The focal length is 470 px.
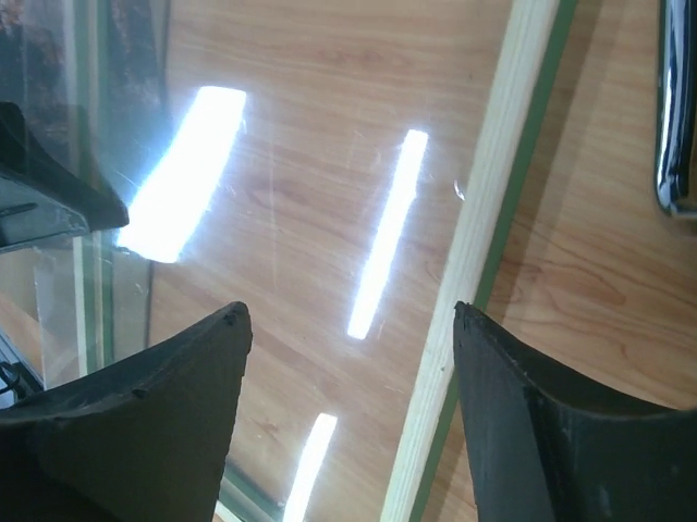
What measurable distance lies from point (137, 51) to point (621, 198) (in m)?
0.316

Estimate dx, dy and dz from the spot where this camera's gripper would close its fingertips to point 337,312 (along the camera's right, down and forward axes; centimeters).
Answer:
(-0.5, 1.1, 10.8)

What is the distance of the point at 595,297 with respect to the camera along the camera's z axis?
6.75 inches

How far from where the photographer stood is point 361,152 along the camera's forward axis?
22.8 cm

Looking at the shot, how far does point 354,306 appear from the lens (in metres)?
0.248

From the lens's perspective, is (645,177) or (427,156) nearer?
(645,177)

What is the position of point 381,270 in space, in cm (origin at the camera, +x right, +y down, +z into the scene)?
(1.7, 0.5, 23.3)

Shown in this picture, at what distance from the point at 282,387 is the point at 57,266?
28.6 cm

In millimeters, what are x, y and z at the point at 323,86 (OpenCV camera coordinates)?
(-12, -88, 234)

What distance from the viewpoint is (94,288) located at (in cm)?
40.5

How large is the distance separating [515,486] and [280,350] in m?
0.224

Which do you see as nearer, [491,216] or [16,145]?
[491,216]

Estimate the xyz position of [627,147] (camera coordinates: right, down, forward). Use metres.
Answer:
(0.096, -0.039, 0.156)

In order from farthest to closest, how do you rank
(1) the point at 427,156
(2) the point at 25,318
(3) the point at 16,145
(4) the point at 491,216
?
1. (2) the point at 25,318
2. (3) the point at 16,145
3. (1) the point at 427,156
4. (4) the point at 491,216

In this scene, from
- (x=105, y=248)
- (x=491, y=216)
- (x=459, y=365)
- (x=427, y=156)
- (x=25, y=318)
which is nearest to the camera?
(x=459, y=365)

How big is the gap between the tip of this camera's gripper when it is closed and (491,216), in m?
0.073

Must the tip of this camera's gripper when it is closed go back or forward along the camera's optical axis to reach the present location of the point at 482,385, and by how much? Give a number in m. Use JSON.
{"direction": "back", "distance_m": 0.044}

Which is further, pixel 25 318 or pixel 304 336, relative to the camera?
pixel 25 318

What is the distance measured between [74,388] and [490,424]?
8.1 cm

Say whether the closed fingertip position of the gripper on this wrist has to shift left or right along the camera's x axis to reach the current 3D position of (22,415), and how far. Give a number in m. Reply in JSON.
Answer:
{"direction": "left", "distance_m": 0.040}

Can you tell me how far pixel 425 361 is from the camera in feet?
0.662

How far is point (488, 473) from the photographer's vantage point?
0.101 m

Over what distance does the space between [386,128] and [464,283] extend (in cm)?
8.1

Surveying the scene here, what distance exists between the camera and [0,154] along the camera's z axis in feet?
0.961

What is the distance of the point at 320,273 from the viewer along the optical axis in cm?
25.9

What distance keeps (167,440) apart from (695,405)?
17.4 cm

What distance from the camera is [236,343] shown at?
0.135 meters
